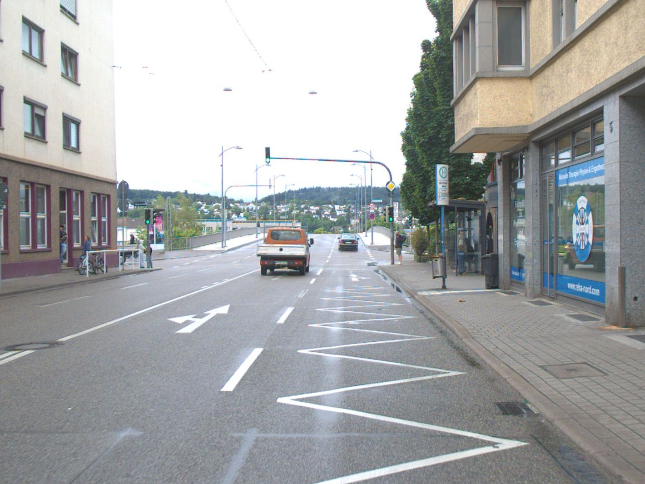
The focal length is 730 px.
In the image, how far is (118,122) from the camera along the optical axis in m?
41.5

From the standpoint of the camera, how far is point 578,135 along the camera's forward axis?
1389 centimetres

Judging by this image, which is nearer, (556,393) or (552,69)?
(556,393)

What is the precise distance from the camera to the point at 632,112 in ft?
36.1

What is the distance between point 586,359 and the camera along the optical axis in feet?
28.4

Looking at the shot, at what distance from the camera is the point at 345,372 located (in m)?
8.56

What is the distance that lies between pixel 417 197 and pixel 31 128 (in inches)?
794

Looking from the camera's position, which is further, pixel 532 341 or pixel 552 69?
pixel 552 69

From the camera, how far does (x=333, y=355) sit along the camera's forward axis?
9857 millimetres

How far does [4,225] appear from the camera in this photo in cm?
2831

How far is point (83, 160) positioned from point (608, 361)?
1249 inches

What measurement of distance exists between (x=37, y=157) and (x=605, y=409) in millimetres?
28448

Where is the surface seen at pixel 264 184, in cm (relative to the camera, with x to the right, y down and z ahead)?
(-528, -500, 6755)

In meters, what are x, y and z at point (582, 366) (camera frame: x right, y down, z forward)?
(2.99, 1.36, 8.30)

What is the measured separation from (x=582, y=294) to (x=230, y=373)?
784cm

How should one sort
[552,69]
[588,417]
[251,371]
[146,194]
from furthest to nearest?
[146,194]
[552,69]
[251,371]
[588,417]

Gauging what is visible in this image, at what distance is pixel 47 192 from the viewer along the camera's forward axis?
1271 inches

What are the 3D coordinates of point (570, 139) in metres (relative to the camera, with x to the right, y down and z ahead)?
(5.89, -2.32, 17.13)

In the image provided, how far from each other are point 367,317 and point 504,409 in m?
7.48

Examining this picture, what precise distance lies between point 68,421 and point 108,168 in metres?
35.1

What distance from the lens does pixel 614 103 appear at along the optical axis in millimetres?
11415

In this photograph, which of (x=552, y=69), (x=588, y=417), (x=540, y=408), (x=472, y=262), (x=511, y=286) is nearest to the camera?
(x=588, y=417)

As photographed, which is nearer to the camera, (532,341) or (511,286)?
(532,341)
